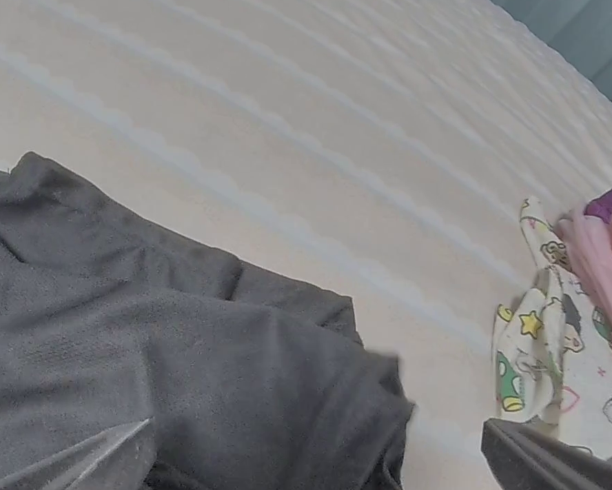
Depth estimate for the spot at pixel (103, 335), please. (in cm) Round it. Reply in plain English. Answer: I'd estimate 13 cm.
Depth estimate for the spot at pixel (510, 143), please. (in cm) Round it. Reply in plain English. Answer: I'd estimate 40 cm.
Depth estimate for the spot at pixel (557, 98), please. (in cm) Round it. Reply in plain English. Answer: I'd estimate 59 cm.
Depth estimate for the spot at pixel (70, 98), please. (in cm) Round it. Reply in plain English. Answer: I'd estimate 22 cm.
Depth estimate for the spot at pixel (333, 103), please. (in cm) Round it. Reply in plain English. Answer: I'd estimate 31 cm.
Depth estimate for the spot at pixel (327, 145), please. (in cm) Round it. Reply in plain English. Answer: I'd estimate 28 cm.
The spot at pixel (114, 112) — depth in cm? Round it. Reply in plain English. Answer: Close to 23 cm.
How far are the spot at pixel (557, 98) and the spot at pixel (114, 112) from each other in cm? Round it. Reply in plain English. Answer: Somewhere around 76 cm.
